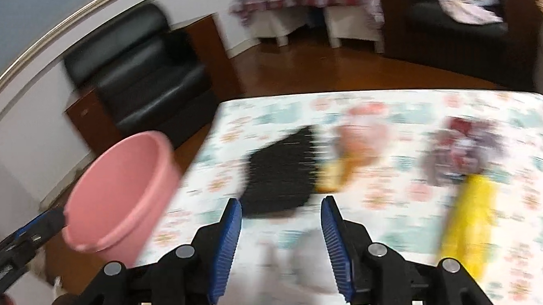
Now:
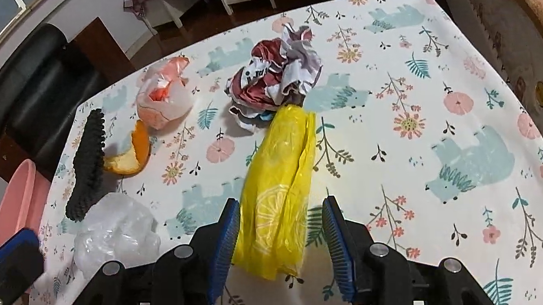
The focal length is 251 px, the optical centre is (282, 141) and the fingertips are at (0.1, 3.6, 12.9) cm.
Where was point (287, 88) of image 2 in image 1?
[484, 164]
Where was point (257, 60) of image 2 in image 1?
[463, 135]
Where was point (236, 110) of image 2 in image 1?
[439, 167]
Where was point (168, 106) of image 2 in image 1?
[375, 144]
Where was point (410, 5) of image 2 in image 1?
[532, 110]
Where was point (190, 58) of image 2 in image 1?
[384, 106]
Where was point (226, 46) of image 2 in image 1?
[409, 104]
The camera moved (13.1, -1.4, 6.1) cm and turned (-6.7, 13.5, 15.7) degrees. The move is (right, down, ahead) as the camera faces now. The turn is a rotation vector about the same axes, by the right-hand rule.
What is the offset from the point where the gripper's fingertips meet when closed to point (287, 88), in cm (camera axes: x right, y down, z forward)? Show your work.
In image 1: (484, 164)
Lens distortion: too large to triangulate
Depth: about 13.8 cm
Right of the camera = (x - centre x) * depth / focal length = (287 - 282) * 13.8 / 251 = 0.3 cm
Down from the camera = (y - centre y) * depth / focal length = (88 - 141) * 13.8 / 251 = -2.9 cm
Offset = (right, down, depth) - fingertips = (0.3, -2.9, 13.8) - (0.1, 3.6, 12.9) = (0.2, -6.5, 0.9) cm
Between the fingers? no
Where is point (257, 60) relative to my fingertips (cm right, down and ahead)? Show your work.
In image 1: (463, 135)
Lens distortion: too large to triangulate
Depth: about 15.9 cm
Right of the camera: about -1.7 cm
Down from the camera: about -5.3 cm
Offset = (right, down, depth) - fingertips = (-1.7, -5.3, 15.9) - (0.1, 3.6, 12.9) = (-1.8, -8.9, 3.0) cm
Between the fingers? no
